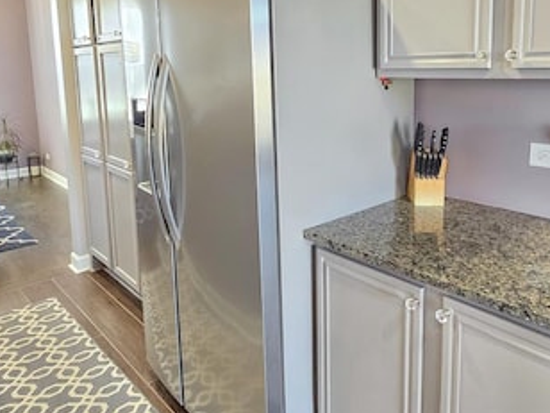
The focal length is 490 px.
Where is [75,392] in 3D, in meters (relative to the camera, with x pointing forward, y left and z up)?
(2.51, 0.94, -0.85)

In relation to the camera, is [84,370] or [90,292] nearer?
[84,370]

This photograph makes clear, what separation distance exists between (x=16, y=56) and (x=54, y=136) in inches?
50.7

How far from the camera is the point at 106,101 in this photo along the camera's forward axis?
9.75 feet

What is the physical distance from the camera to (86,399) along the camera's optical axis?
2464 mm

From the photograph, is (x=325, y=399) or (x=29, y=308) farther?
(x=29, y=308)

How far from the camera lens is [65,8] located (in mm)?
3230

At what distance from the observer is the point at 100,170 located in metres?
3.25

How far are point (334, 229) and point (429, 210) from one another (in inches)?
16.9

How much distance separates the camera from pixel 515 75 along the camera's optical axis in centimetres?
142

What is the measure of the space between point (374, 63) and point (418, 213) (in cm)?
59

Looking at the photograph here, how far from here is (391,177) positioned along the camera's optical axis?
78.5 inches

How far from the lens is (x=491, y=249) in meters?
1.50

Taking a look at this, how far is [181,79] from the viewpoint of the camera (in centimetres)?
175

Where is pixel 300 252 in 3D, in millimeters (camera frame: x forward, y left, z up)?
(1729, -94, -147)

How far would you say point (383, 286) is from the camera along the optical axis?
1.51 metres

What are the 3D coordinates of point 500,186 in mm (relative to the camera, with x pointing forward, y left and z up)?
(1843, -867, 85)

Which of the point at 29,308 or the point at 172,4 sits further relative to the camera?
the point at 29,308

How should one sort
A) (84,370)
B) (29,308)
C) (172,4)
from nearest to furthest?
1. (172,4)
2. (84,370)
3. (29,308)

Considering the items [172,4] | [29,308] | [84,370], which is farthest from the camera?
[29,308]

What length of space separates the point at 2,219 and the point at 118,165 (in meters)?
2.81

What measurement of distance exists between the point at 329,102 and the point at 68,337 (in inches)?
85.1

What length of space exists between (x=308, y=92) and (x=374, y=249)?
556mm
